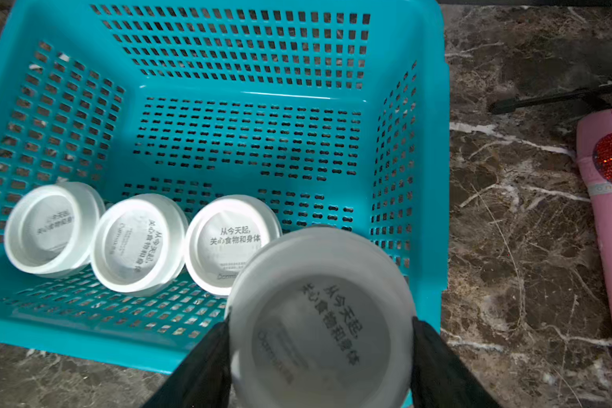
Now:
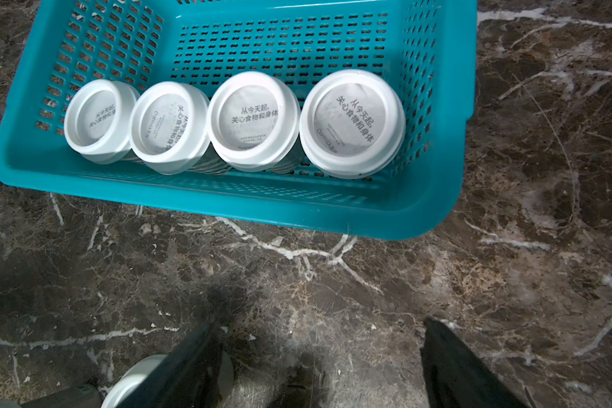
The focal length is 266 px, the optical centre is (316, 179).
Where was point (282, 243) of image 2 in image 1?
hidden
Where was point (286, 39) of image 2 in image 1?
[261, 126]
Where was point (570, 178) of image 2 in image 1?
[517, 285]
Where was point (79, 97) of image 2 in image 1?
[24, 203]
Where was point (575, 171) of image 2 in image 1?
[521, 278]
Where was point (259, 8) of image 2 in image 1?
[234, 91]
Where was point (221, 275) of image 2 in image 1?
hidden
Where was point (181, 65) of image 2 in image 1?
[146, 140]
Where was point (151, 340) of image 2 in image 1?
out of view
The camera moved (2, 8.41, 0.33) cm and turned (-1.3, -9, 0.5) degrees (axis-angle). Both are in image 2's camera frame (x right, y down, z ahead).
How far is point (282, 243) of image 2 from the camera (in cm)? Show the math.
Same point in image 1: hidden, so can't triangulate
Depth ≈ 25.5 cm
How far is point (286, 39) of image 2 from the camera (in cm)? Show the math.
Same point in image 1: (261, 126)
Lens distortion: small, but non-square pixels can throw off triangulation
Depth ≈ 29.6 cm
